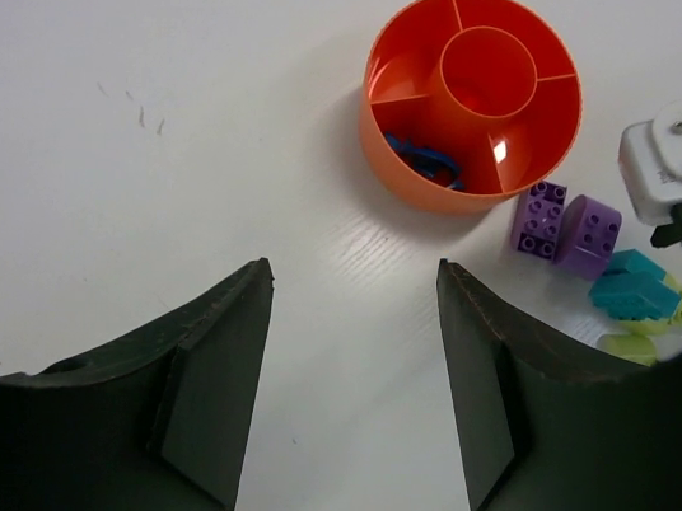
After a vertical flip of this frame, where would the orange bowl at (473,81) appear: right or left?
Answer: right
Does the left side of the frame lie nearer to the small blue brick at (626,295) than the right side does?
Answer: no
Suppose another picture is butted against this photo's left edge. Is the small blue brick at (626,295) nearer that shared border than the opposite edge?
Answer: no
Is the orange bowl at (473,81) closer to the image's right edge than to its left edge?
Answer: yes
